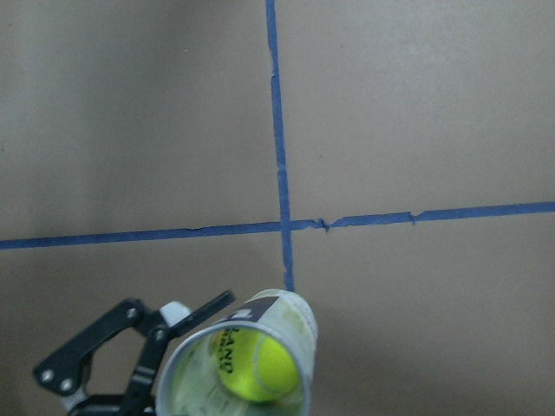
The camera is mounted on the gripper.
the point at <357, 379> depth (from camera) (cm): 39
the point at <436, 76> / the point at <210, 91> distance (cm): 24
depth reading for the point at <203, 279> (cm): 42
